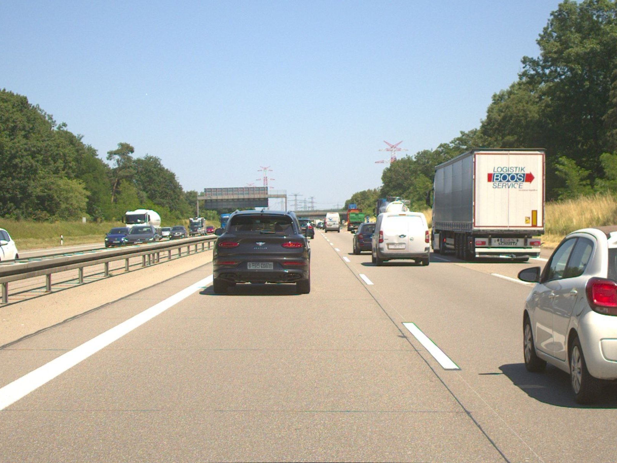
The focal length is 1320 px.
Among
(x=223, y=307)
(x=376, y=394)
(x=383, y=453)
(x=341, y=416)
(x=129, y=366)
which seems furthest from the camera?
(x=223, y=307)

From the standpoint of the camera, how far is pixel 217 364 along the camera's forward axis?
1390 cm

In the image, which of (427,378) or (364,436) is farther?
(427,378)

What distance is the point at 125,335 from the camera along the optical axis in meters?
17.4

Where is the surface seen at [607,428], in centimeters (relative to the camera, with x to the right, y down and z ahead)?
(221, 144, 975)

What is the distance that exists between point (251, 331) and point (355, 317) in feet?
9.69

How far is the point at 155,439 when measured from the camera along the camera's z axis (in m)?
9.22

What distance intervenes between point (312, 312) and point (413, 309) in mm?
1998

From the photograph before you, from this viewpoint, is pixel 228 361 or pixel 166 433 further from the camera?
pixel 228 361

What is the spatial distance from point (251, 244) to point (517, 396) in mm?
13321

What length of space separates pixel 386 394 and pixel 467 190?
41.0m

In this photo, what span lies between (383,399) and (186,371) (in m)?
2.71

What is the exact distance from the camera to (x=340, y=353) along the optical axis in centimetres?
1514

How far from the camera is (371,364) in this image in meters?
14.1

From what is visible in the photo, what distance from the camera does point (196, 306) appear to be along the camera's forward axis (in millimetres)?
23199

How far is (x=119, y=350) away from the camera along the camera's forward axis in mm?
15409

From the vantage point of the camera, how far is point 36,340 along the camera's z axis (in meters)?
16.6

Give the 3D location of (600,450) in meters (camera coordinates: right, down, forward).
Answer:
(1.94, 1.44, 8.80)

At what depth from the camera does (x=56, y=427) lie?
9.72 metres

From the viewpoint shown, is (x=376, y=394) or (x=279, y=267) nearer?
(x=376, y=394)

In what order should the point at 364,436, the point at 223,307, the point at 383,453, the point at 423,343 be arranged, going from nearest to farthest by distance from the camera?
the point at 383,453, the point at 364,436, the point at 423,343, the point at 223,307

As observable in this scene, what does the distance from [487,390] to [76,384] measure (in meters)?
3.77

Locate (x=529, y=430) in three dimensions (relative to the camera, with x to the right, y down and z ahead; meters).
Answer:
(1.61, 1.44, 9.63)
